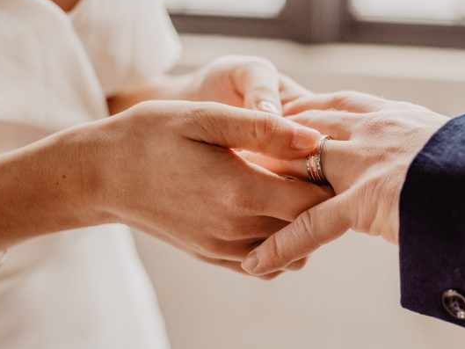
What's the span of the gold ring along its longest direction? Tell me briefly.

Best guess, 25 millimetres.

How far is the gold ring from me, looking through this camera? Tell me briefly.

It's roughly 543 millimetres from the lens.

